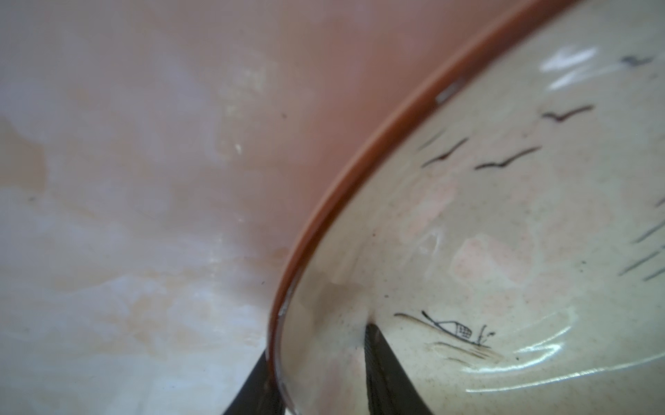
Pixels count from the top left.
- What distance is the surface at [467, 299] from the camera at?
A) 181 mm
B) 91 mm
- B) 91 mm
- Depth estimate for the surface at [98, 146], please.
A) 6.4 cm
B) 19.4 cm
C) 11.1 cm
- A) 6.4 cm
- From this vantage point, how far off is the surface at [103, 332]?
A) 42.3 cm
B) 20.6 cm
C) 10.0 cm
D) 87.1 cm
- C) 10.0 cm
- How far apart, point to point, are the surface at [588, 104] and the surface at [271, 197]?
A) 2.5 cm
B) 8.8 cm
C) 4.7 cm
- B) 8.8 cm
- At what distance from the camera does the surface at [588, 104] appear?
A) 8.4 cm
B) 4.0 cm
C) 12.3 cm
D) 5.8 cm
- D) 5.8 cm
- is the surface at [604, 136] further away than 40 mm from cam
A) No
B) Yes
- B) Yes
